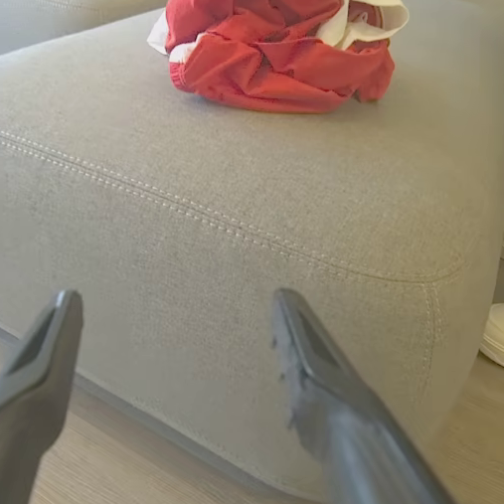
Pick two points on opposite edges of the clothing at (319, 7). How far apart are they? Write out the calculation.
Actual size ≈ 19.7 cm
Edges: (166, 7), (405, 7)
Size in the image = 405 - 166 = 239 px
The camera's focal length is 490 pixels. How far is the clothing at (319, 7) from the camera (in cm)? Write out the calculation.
Distance = focal length × actual size / size in the image = 490 × 19.7 / 239 = 40.4 cm
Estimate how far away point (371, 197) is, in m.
0.346
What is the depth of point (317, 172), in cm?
36.0
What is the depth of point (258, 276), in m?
0.333
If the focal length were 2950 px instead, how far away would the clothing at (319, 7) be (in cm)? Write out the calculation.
Distance = focal length × actual size / size in the image = 2950 × 19.7 / 239 = 243.2 cm
